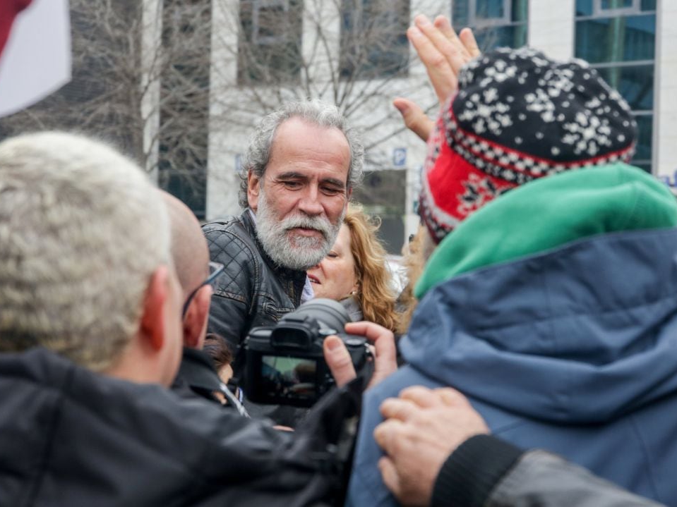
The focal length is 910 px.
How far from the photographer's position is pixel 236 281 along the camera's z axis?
3244 mm

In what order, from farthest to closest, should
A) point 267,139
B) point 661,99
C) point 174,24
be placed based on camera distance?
point 661,99, point 174,24, point 267,139

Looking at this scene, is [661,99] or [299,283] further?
[661,99]

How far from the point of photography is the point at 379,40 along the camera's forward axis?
19857 mm

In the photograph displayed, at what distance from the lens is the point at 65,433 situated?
1280 millimetres

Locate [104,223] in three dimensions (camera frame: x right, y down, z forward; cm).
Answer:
(-35, -5, 136)

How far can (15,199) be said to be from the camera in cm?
134

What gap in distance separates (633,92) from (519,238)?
24.4 metres

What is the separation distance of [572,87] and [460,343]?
533mm

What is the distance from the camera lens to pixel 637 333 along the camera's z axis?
60.6 inches

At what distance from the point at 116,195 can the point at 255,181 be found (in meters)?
2.53

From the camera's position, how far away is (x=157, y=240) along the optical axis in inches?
56.4

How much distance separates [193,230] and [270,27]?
19140 millimetres

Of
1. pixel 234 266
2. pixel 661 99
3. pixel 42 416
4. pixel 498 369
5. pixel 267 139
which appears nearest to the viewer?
pixel 42 416

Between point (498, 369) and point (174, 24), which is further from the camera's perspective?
point (174, 24)

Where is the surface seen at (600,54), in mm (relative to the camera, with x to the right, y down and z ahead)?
(7036, -5349, 24452)

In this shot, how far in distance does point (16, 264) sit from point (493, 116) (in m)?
0.85

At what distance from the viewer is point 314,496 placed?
143 centimetres

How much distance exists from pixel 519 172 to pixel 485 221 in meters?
0.13

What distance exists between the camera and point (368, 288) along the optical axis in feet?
15.6

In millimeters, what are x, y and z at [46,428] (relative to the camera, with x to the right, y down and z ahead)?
(-411, 247, 1273)

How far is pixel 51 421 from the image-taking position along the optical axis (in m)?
1.28

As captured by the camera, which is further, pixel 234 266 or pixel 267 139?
pixel 267 139
